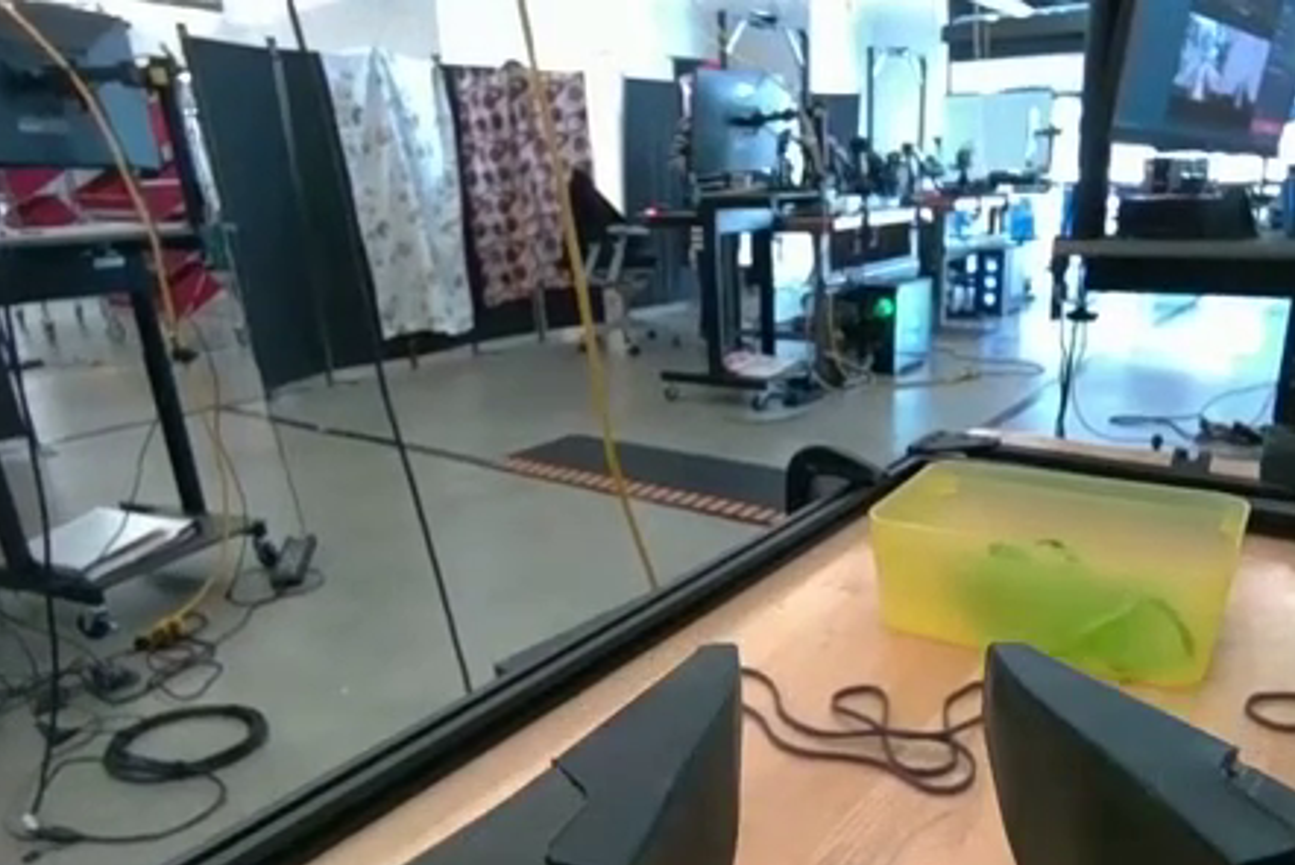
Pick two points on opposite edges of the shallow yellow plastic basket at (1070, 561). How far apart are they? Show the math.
Physical span: about 17.5 cm
Edge pixels: (873, 547), (1227, 594)
Span in the image = sqrt((1227 - 873)^2 + (594 - 547)^2) = 357 px
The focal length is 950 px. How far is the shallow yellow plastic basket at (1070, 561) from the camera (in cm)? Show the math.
Depth = focal length * physical span / span in the image = 950 * 17.5 / 357 = 46.6 cm
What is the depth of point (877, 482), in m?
0.71
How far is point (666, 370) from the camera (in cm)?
472.0
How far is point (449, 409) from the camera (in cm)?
452.0
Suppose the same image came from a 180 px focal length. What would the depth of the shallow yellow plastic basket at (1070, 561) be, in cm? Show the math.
Depth = focal length * physical span / span in the image = 180 * 17.5 / 357 = 8.8 cm
